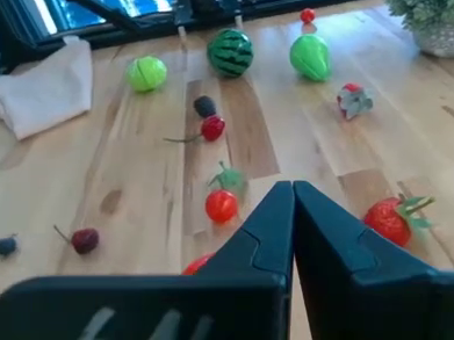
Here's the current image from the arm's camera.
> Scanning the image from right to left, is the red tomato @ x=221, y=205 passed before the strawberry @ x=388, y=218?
No
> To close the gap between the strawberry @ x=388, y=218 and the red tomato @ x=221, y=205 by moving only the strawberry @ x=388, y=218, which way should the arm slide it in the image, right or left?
Left
